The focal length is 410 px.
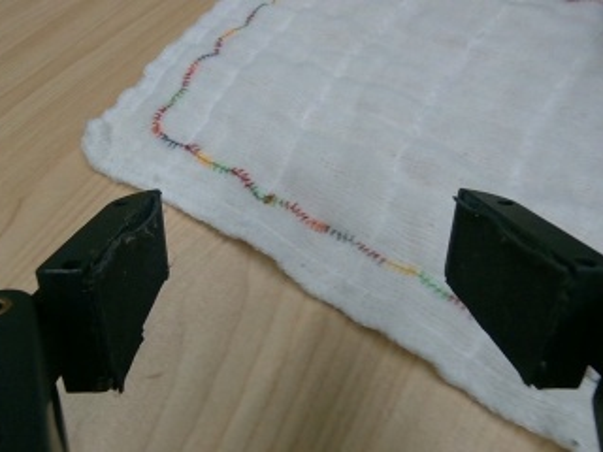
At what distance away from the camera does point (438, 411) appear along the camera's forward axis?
0.450ft

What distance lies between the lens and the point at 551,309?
0.075 metres

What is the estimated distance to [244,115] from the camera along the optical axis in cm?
20.8

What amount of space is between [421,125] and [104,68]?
7.05 inches

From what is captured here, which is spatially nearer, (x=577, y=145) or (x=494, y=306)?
(x=494, y=306)

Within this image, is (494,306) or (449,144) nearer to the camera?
(494,306)

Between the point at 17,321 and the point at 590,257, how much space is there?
9.6 centimetres

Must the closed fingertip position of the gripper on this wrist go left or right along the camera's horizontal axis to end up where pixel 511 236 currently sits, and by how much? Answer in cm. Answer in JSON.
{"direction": "right", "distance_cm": 4.3}

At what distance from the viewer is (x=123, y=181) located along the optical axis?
18.8 centimetres

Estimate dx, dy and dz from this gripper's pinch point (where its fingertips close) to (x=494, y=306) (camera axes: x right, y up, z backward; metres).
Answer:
(0.042, -0.022, 0.018)

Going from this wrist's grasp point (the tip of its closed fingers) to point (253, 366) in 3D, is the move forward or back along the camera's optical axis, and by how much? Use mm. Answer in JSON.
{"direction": "forward", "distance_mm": 37}

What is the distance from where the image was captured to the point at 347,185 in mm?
185

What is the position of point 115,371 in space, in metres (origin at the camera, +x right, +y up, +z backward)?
(-0.034, -0.027, -0.073)

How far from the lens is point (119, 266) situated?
0.076 meters

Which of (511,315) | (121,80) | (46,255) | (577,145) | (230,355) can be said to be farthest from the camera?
(121,80)

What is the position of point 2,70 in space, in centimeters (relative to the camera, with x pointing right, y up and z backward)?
(-17.6, 9.2, -23.0)

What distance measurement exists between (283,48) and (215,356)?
17.7 centimetres

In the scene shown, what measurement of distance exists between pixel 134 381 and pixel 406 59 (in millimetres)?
208

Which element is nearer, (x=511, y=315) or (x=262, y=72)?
(x=511, y=315)

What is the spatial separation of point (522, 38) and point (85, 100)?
0.247m

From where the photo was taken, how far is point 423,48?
0.770 feet

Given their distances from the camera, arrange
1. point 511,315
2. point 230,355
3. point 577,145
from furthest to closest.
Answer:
point 577,145 > point 230,355 > point 511,315

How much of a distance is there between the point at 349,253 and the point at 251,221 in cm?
4.4

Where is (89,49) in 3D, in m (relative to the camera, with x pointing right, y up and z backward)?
(-0.128, 0.106, -0.239)

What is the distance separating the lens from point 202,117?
20.8 centimetres

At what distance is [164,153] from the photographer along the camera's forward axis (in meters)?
0.196

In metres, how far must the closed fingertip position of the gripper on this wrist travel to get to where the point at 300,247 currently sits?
0.063
